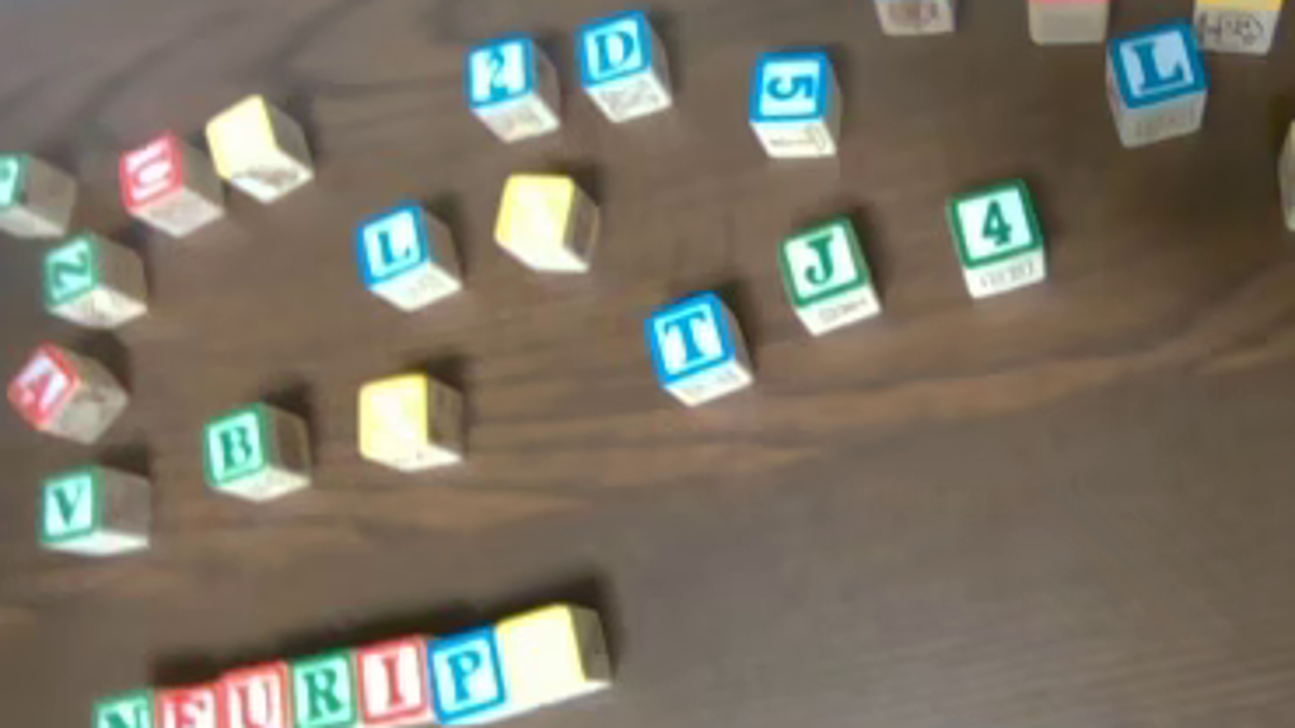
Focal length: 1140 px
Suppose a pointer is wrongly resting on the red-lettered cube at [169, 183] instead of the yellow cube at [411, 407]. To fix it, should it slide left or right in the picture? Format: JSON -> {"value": "right"}
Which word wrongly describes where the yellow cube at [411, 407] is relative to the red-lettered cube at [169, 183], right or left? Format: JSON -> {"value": "left"}
